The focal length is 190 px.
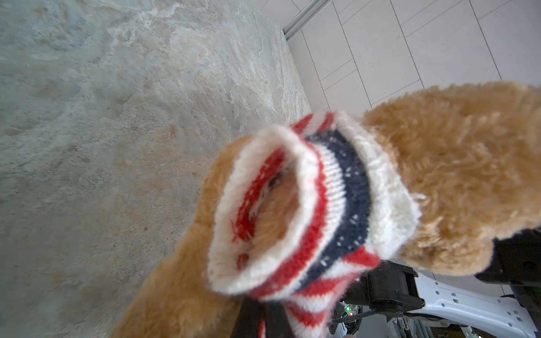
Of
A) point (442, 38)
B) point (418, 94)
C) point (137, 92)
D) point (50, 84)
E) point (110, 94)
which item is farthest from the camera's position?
point (442, 38)

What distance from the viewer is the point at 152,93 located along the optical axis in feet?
0.807

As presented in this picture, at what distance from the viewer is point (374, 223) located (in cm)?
6.6

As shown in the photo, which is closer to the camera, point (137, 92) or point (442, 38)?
point (137, 92)

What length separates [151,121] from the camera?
0.769 feet

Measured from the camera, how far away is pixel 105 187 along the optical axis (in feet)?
0.599

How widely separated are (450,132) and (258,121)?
1.175ft

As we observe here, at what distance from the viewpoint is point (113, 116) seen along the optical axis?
0.205 metres

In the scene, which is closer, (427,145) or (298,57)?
(427,145)

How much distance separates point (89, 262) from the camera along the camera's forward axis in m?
0.160

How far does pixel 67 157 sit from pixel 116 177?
0.128 ft

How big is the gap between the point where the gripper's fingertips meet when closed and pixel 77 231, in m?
0.169

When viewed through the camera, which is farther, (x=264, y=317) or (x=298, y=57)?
(x=298, y=57)

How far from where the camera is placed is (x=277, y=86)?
0.530 meters

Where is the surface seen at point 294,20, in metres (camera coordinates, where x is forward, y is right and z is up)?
(0.700, 0.123, 0.552)

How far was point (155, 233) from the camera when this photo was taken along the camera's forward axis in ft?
0.666

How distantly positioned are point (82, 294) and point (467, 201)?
0.250 m

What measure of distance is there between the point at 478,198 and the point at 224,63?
0.412 m

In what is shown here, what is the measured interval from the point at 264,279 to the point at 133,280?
0.178 metres

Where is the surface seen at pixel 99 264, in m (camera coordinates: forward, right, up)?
(0.164, -0.141, -0.069)

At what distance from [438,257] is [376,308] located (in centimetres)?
38.2

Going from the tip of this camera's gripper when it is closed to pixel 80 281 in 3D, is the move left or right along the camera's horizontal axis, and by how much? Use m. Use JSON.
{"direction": "left", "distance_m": 0.147}

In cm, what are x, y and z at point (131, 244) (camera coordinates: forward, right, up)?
(18.5, -12.7, -5.9)

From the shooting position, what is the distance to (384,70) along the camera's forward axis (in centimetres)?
59.4

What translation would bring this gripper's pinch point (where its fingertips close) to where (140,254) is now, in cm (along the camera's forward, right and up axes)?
(9.4, -11.9, -1.8)

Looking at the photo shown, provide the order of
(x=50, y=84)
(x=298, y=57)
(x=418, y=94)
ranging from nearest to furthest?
1. (x=418, y=94)
2. (x=50, y=84)
3. (x=298, y=57)

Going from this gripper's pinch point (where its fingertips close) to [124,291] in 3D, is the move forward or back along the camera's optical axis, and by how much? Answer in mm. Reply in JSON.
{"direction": "forward", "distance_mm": 77}
